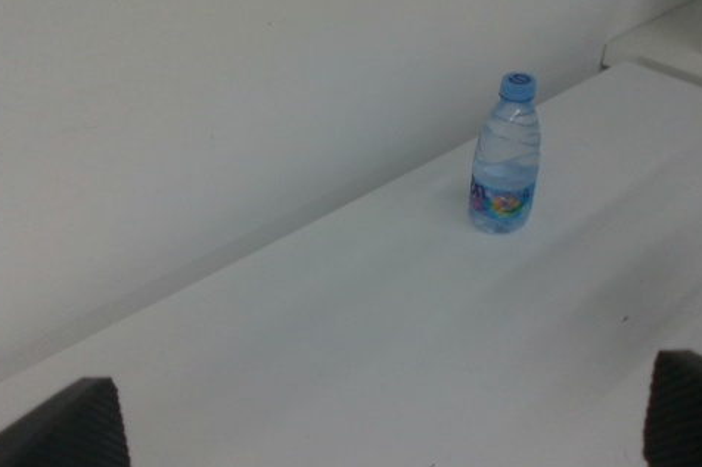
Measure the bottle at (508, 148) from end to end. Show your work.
Physical span: about 16.7 cm
Opposite edges: (496, 233), (519, 72)
Span in pixels = sqrt((519 - 496)^2 + (233 - 72)^2) = 163 px
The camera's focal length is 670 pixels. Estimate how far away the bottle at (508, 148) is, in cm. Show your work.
Depth = focal length * physical span / span in pixels = 670 * 16.7 / 163 = 68.6 cm
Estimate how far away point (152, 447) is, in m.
0.54
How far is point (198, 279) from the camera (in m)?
0.74
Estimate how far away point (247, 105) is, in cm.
66.7
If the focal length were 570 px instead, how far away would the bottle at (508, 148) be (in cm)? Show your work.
Depth = focal length * physical span / span in pixels = 570 * 16.7 / 163 = 58.4 cm
